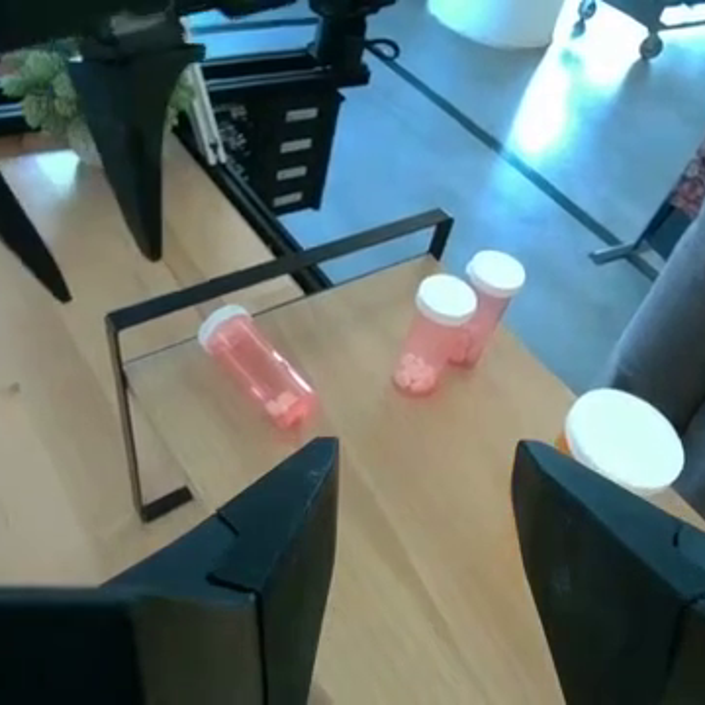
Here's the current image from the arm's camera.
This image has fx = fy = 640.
### Give me a length estimate for the bottle seen at (447,296). Answer in millimetres. Use a full sentence.
At its longest, the bottle seen at (447,296) measures roughly 67 millimetres.

### Which is further into the scene, the white cap seen at (621,433) or the bottle seen at (447,296)? Use a full sentence.
Of the white cap seen at (621,433) and the bottle seen at (447,296), the more remote from the camera is the bottle.

